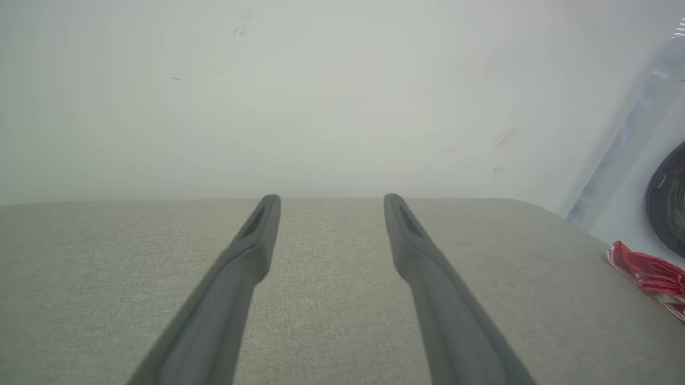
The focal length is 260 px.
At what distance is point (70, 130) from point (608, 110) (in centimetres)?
142.4

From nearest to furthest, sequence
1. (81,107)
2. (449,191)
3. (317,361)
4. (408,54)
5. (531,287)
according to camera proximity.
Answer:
1. (317,361)
2. (531,287)
3. (81,107)
4. (408,54)
5. (449,191)

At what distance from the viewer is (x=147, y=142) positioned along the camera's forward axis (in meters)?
0.48

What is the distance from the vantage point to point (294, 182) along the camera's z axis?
0.61 metres

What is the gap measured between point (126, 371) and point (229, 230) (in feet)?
0.59

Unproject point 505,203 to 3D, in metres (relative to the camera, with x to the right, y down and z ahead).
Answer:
(0.367, 0.045, 0.586)

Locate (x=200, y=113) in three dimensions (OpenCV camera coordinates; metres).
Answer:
(-0.268, -0.132, 0.489)

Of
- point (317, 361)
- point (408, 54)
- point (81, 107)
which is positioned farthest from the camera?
point (408, 54)

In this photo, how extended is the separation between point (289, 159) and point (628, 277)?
2.101ft

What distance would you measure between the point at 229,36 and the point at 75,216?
1.181 ft

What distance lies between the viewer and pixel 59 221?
1.007 feet

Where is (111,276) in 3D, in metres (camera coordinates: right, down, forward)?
(-0.223, 0.090, 0.243)

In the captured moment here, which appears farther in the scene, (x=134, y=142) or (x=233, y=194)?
(x=233, y=194)

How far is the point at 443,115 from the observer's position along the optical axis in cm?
65.3

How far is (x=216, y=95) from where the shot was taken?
0.49m

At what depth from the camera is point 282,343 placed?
0.704 feet

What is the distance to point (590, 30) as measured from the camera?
0.68m

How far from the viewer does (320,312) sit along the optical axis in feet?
0.81

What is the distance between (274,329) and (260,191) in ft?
1.31

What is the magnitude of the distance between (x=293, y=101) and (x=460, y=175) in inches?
20.21

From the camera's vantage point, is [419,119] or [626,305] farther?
[419,119]

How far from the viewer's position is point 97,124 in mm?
445

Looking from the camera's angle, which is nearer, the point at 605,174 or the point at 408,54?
the point at 408,54
